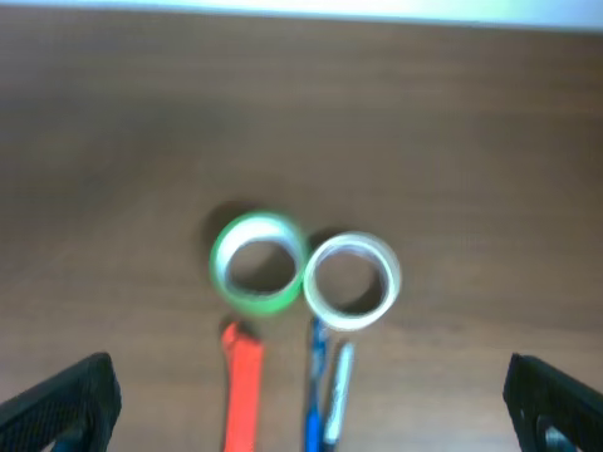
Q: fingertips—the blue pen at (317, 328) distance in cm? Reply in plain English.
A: Close to 32.0 cm.
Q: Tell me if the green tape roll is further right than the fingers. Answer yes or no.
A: no
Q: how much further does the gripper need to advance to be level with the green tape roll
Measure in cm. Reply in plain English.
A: 29.9 cm from the fingertips.
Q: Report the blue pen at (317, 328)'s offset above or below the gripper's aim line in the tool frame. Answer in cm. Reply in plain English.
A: Move the gripper 19.2 cm down.
